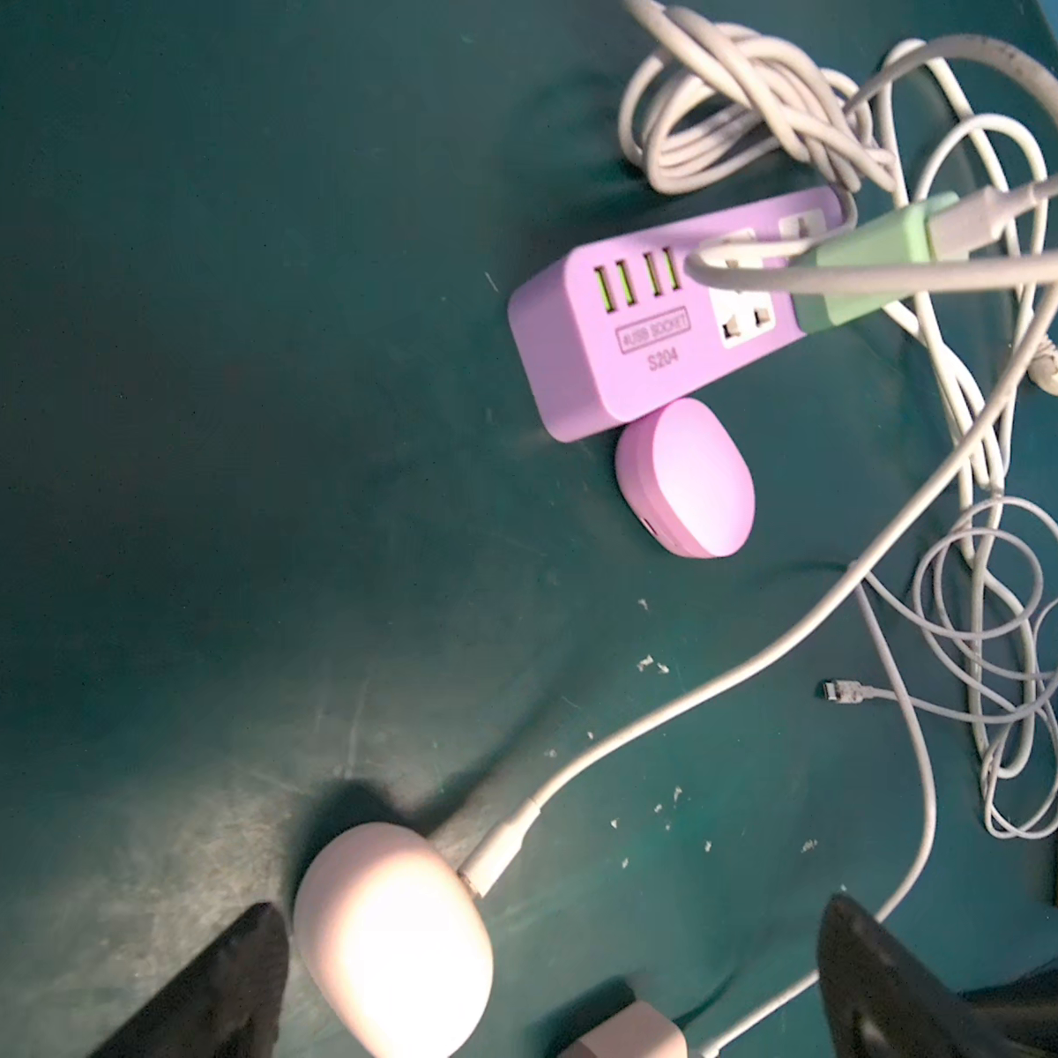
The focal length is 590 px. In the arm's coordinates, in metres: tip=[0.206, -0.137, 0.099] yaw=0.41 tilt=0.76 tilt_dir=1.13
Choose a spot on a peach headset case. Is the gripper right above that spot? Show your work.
Peach headset case: at (391, 945)
Going straight down, the gripper lands at: (365, 767)
Error right in the image: about -0.003 m
Error up in the image: about -0.034 m
Image right, in the arm's axes = (cos(yaw), sin(yaw)) = (cos(0.41), sin(0.41)) = (0.917, 0.399)
Image up, in the arm's axes = (-sin(yaw), cos(yaw)) = (-0.399, 0.917)
Move = error right * image right + error up * image up = -0.003 * (0.917, 0.399) + (-0.034) * (-0.399, 0.917) = (0.011, -0.032) m
New position = tip + move = (0.206, -0.137) + (0.011, -0.032) = (0.217, -0.169) m
Length of the move = sqrt(0.011^2 + (-0.032)^2) = 0.034 m
Lined up (within 0.02 m)? 0.034 >= 0.02, so no
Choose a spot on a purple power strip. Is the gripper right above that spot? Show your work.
Purple power strip: at (621, 350)
Going straight down, the gripper lands at: (365, 767)
Error right in the image: about 0.066 m
Error up in the image: about 0.113 m
Image right, in the arm's axes = (cos(yaw), sin(yaw)) = (cos(0.41), sin(0.41)) = (0.917, 0.399)
Image up, in the arm's axes = (-sin(yaw), cos(yaw)) = (-0.399, 0.917)
Move = error right * image right + error up * image up = 0.066 * (0.917, 0.399) + 0.113 * (-0.399, 0.917) = (0.015, 0.130) m
New position = tip + move = (0.206, -0.137) + (0.015, 0.130) = (0.221, -0.007) m
Length of the move = sqrt(0.015^2 + 0.130^2) = 0.131 m
Lined up (within 0.02 m)? 0.131 >= 0.02, so no
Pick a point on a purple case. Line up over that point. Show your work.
Purple case: at (687, 478)
Going straight down, the gripper lands at: (365, 767)
Error right in the image: about 0.102 m
Error up in the image: about 0.081 m
Image right, in the arm's axes = (cos(yaw), sin(yaw)) = (cos(0.41), sin(0.41)) = (0.917, 0.399)
Image up, in the arm's axes = (-sin(yaw), cos(yaw)) = (-0.399, 0.917)
Move = error right * image right + error up * image up = 0.102 * (0.917, 0.399) + 0.081 * (-0.399, 0.917) = (0.061, 0.115) m
New position = tip + move = (0.206, -0.137) + (0.061, 0.115) = (0.267, -0.022) m
Length of the move = sqrt(0.061^2 + 0.115^2) = 0.130 m
Lined up before the move (within 0.02 m)? 0.130 >= 0.02, so no
